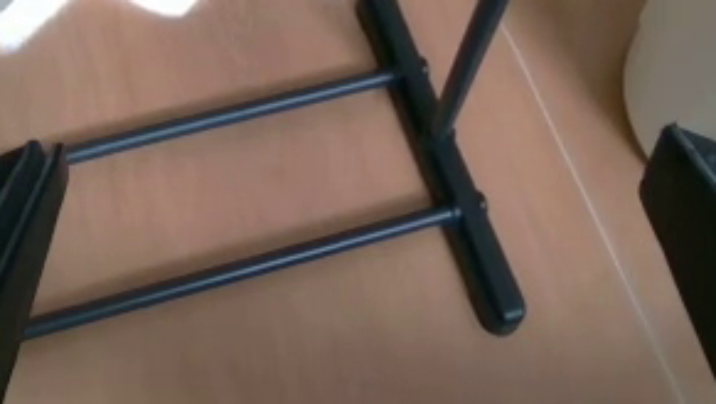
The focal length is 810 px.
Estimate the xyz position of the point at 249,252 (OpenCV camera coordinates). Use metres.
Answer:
(-0.109, 0.051, 0.793)

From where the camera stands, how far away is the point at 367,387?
75.2cm

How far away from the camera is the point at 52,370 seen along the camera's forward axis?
72.8 centimetres

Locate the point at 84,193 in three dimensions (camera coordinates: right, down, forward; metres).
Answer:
(-0.280, -0.008, 0.801)

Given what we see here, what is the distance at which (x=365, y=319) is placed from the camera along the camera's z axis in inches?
30.69

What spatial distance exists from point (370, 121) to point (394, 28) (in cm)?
10.9

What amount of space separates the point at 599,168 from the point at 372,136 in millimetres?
241

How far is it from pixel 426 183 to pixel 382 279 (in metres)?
0.114

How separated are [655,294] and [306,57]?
1.444 feet

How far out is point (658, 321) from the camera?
0.806 m

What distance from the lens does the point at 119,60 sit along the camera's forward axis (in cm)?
87.7

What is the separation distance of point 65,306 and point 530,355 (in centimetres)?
44.8

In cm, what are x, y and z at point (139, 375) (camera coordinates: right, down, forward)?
(-20.5, 16.2, 73.4)

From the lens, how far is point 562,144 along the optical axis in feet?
2.888

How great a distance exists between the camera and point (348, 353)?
2.506 ft

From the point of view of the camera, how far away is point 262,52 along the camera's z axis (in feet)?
2.944

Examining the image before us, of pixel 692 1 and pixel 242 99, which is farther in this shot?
pixel 242 99

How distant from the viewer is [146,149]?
831 millimetres

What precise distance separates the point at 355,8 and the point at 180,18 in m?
0.202

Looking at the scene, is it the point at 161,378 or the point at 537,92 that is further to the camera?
the point at 537,92

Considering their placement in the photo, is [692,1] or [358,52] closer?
[692,1]
